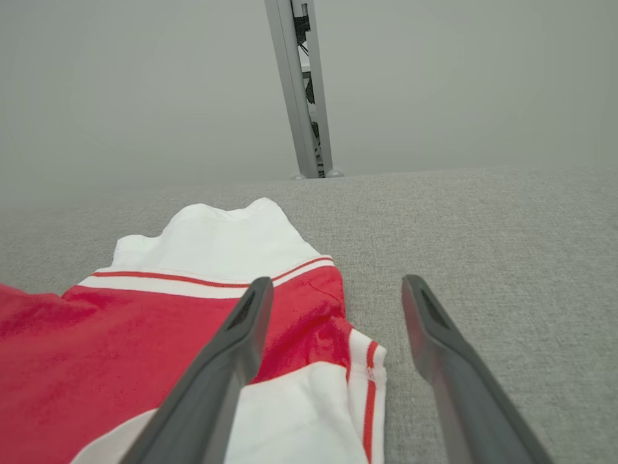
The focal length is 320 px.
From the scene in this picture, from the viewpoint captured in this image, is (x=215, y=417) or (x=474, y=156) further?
(x=474, y=156)

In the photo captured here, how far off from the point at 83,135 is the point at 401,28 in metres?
0.597

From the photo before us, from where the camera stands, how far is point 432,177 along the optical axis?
308 mm

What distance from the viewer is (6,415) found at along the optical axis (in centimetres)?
14.0

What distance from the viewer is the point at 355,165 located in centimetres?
62.4

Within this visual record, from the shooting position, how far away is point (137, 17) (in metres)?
0.522

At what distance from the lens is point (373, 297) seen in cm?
17.7

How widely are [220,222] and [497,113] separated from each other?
504 mm

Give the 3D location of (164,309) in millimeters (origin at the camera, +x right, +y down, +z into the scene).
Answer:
(-78, 43, 176)

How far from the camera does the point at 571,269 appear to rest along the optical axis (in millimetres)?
174

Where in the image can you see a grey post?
(301, 89)

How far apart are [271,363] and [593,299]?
0.561 ft

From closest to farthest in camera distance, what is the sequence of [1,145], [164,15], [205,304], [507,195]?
[205,304]
[507,195]
[164,15]
[1,145]

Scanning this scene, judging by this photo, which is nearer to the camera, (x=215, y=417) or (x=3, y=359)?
(x=215, y=417)

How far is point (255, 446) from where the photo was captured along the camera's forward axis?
0.379 ft

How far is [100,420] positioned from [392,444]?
122mm

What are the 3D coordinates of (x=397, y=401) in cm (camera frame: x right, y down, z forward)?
(3.7, 7.2, 12.7)

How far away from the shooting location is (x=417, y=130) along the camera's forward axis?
1.851 ft
